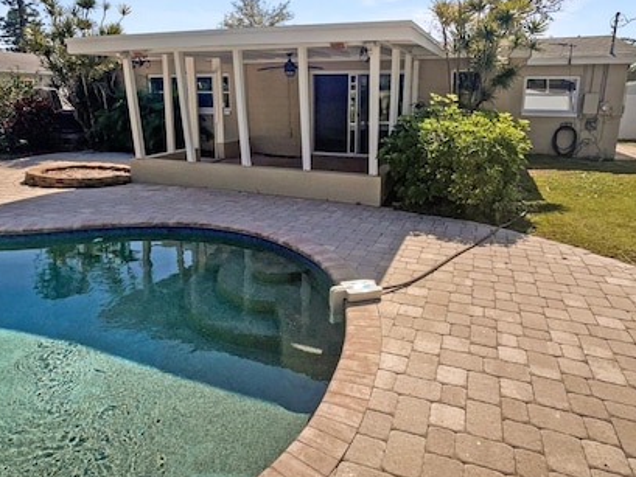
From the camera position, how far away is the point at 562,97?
15.4m

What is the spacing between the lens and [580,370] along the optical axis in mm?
4014

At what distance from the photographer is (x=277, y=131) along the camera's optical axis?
47.2ft

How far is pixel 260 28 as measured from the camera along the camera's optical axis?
834 centimetres

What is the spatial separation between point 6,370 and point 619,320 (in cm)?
600

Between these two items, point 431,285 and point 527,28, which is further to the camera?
point 527,28

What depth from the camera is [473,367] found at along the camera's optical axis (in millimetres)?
3961

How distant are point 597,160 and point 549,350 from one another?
517 inches

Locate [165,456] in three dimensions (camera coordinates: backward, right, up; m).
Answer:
(-3.33, -1.13, -1.59)

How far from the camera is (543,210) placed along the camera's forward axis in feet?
29.9

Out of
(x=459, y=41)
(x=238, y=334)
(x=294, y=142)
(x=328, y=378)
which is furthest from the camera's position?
(x=294, y=142)

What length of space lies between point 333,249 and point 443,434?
3726 millimetres

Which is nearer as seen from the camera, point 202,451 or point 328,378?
point 202,451

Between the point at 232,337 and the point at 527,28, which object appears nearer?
the point at 232,337

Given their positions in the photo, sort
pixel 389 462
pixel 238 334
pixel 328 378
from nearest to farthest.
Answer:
pixel 389 462 < pixel 328 378 < pixel 238 334

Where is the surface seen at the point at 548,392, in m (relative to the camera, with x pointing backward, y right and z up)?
(-3.70, 1.67, -1.13)

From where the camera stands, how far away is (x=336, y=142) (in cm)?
1370

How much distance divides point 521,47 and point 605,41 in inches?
277

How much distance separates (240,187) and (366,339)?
6.70m

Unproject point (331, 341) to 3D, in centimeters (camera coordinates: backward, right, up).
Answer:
(-495, 12, -107)

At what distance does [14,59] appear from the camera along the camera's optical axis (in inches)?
880

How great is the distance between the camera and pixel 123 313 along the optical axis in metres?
5.48

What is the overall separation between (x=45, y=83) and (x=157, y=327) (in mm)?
22854
